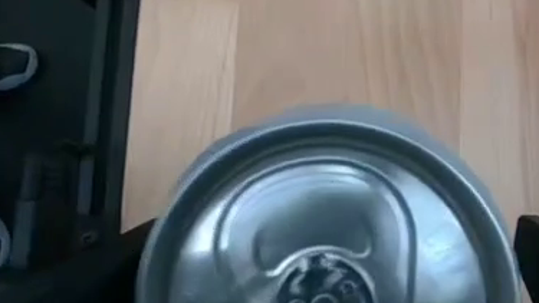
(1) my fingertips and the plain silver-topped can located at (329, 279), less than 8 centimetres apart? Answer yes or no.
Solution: Yes.
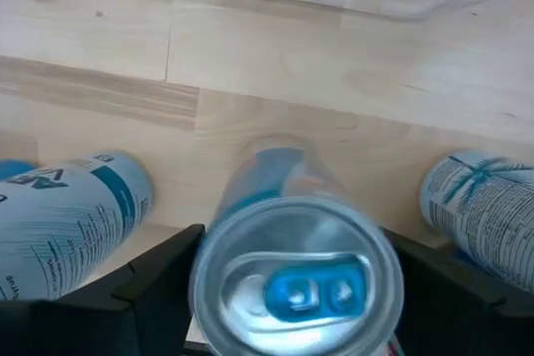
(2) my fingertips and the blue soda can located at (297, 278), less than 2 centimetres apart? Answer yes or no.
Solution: No.
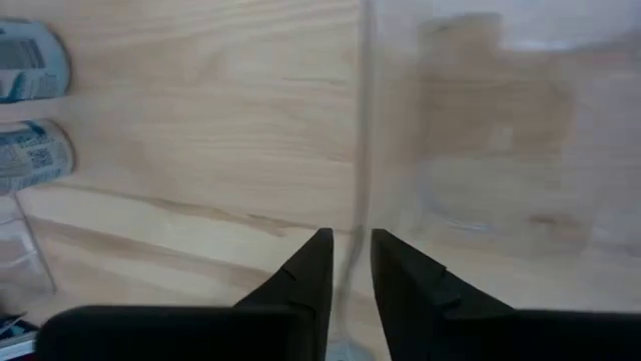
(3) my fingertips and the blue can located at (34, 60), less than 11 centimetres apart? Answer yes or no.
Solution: No.
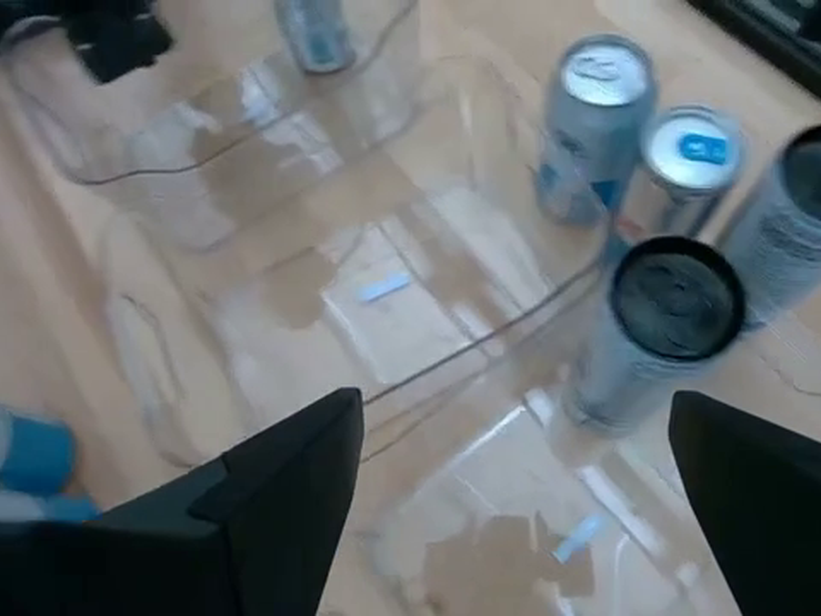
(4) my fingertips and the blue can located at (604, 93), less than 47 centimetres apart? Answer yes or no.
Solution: Yes.
